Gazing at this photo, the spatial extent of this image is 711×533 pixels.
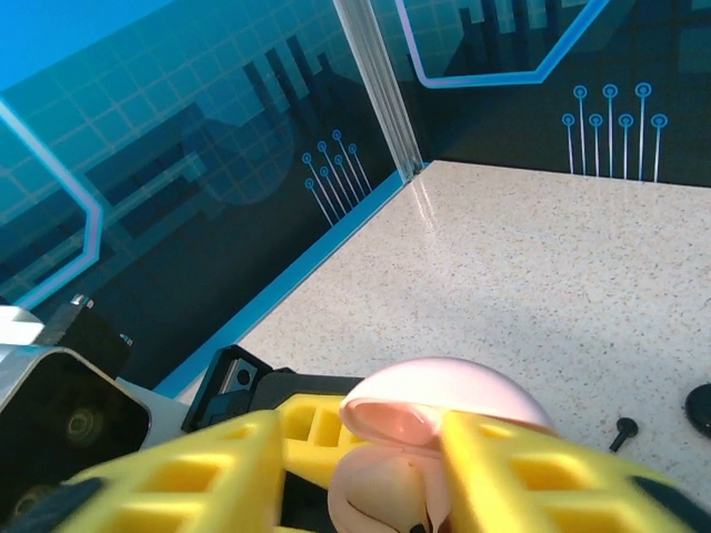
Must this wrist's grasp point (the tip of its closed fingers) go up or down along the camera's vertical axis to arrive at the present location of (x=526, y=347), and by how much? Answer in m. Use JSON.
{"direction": "down", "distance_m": 0.046}

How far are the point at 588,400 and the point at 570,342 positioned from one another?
0.07 metres

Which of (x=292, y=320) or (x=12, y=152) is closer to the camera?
(x=12, y=152)

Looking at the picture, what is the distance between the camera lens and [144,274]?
0.62 metres

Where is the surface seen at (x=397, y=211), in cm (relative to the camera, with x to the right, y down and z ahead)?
(6.9, -10.3, 75.3)

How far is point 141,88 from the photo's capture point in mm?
557

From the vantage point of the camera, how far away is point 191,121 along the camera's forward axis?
1.990ft

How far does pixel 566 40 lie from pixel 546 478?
607 millimetres

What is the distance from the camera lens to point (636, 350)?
0.41 meters

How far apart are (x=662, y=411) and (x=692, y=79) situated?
14.18 inches

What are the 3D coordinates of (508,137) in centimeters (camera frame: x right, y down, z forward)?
(24.0, -21.3, 68.9)

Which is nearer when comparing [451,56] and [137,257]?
[137,257]

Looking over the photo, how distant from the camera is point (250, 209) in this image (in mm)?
700

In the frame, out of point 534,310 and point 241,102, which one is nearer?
point 534,310

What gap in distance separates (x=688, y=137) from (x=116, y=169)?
0.71 meters

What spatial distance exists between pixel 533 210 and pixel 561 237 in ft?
0.24

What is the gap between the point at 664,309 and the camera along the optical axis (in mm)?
432

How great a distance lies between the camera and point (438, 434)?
0.09m

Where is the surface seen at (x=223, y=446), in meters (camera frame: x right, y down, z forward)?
(-0.023, 0.030, 0.074)

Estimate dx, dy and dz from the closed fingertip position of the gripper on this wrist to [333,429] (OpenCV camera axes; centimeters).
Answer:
(-0.8, 1.0, 3.0)

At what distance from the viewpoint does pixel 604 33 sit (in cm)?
49.9

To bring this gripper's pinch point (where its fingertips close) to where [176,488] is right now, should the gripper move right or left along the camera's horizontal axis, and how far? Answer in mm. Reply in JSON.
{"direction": "left", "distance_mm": 32}

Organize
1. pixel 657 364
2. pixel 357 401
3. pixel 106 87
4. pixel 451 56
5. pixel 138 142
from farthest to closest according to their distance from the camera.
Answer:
pixel 451 56 → pixel 138 142 → pixel 106 87 → pixel 657 364 → pixel 357 401

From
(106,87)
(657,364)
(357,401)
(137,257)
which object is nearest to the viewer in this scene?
(357,401)

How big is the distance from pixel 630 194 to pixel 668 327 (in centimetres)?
22.3

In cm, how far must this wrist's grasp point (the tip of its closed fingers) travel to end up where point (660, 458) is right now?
36.4

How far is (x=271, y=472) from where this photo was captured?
8.2 centimetres
